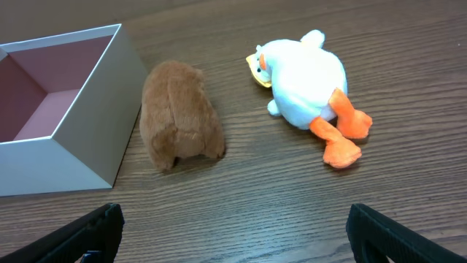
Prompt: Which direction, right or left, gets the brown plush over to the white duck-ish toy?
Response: right

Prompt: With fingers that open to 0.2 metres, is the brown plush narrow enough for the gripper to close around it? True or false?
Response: True

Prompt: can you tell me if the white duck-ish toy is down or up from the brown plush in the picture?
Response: up

